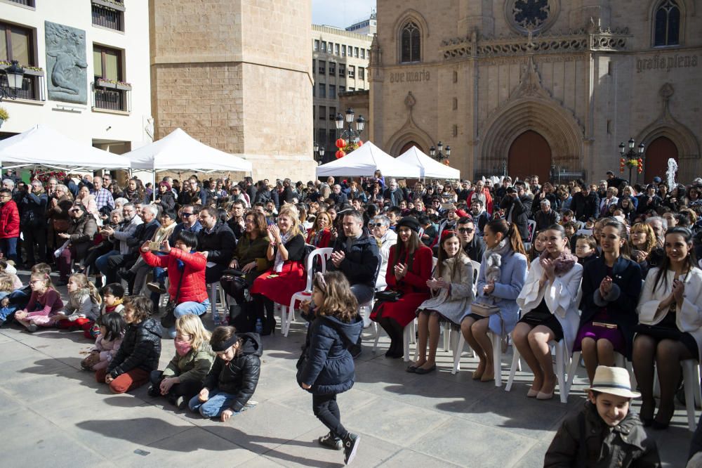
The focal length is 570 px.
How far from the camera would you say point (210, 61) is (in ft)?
60.5

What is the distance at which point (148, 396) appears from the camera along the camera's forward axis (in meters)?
4.92

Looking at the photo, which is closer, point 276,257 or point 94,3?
point 276,257

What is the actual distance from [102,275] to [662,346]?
7314 mm

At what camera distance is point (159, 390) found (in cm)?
488

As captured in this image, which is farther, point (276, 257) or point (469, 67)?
point (469, 67)

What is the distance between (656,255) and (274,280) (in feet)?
13.1

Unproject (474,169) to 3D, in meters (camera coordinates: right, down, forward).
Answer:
(6.71, -3.48, 30.77)

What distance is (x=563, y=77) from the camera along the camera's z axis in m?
29.0

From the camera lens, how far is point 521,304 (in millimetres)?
4945

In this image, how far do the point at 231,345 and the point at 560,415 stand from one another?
2619mm

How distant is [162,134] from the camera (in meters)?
19.2

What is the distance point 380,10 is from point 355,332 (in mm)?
32715

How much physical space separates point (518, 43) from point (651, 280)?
27569mm

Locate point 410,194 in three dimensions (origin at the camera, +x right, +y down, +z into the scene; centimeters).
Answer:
(184, -123, 1766)

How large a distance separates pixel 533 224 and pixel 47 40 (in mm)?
15130

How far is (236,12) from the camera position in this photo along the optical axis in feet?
59.8

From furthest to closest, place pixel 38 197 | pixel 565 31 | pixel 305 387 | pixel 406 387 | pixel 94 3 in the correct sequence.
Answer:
pixel 565 31 > pixel 94 3 > pixel 38 197 > pixel 406 387 > pixel 305 387

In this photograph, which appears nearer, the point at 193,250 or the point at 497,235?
the point at 497,235

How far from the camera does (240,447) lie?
13.1 ft

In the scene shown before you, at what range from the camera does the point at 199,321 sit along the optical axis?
5.00 m

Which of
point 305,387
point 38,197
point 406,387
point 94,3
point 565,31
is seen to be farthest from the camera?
point 565,31

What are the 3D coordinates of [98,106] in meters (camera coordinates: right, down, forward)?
(-8.41, -4.25, 18.94)
